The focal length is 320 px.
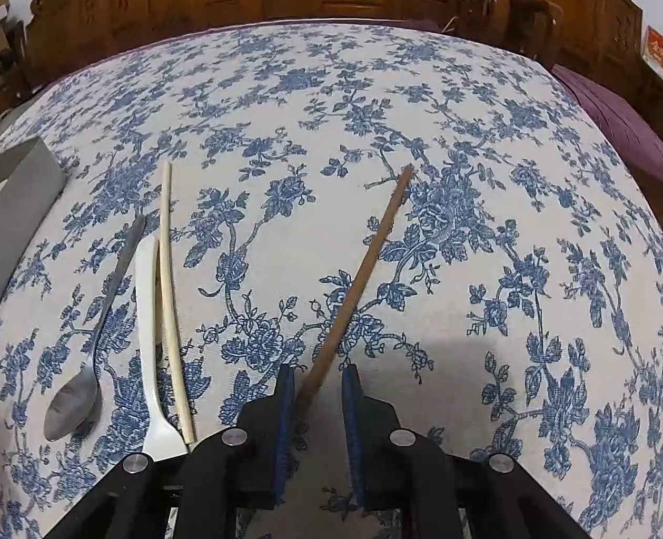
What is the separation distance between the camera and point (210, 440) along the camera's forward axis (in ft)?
0.234

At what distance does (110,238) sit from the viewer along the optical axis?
0.175 meters

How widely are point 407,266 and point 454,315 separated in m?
0.034

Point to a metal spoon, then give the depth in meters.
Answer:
(78, 399), 0.109 meters

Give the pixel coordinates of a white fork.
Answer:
(149, 320)

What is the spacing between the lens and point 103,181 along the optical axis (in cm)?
21.2

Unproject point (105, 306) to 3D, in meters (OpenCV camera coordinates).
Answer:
(-0.125, 0.018, 0.147)

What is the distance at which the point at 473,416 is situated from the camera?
11.6 cm

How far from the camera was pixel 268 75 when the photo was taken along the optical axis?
29.8 centimetres

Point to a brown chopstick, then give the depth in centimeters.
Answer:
(362, 278), 15.4 centimeters

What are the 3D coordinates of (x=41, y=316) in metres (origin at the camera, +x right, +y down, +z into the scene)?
(-0.184, 0.025, 0.143)

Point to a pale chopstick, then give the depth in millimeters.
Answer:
(168,284), 153 millimeters

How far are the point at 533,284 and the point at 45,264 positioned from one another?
31.5 centimetres

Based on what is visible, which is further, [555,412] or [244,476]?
[555,412]

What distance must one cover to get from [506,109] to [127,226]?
34.6 cm

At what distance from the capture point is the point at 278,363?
0.431 ft

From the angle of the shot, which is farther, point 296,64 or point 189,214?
point 296,64

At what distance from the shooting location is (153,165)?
0.215 metres

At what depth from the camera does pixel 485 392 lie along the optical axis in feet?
0.399

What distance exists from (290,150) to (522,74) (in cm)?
38.8

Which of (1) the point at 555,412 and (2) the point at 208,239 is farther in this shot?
(2) the point at 208,239
